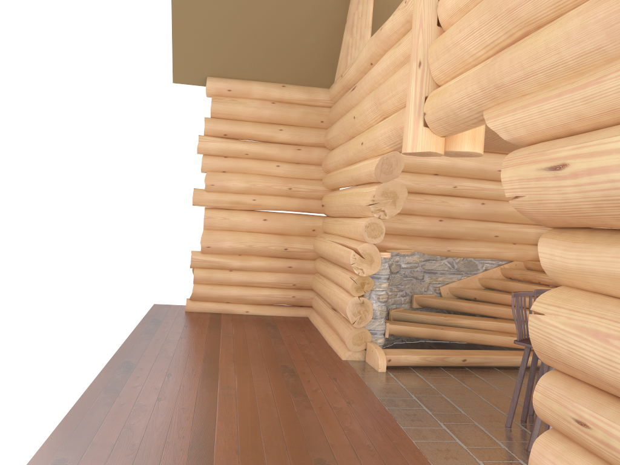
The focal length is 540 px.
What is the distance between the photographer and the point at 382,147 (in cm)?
643

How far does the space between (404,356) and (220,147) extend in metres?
5.16

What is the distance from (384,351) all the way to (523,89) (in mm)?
4551

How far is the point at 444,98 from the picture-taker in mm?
4469

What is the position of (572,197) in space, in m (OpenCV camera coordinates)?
(1.30, -0.18, 2.66)

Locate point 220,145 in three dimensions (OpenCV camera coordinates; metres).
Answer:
(-1.65, -1.61, 9.88)

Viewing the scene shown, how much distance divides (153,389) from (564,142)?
4.59 metres

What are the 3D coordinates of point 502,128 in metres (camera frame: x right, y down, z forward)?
(1.28, -0.69, 3.57)

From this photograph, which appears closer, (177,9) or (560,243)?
(560,243)

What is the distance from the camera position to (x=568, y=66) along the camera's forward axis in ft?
9.59

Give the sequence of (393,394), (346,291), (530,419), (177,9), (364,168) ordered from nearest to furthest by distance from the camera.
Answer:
(530,419), (393,394), (364,168), (346,291), (177,9)

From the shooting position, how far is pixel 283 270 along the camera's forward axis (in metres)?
10.3

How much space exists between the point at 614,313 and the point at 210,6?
8.45 metres

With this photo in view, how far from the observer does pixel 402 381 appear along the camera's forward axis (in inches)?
257

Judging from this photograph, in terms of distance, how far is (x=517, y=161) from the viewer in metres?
3.20

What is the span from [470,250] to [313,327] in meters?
2.98

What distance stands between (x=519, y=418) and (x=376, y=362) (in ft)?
6.40

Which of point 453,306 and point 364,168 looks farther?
point 453,306

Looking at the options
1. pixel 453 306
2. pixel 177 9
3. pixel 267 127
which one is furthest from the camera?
pixel 267 127

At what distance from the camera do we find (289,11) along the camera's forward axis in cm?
923

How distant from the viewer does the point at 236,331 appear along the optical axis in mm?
8658

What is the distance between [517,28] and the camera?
11.6 feet

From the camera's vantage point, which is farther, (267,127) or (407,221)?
(267,127)
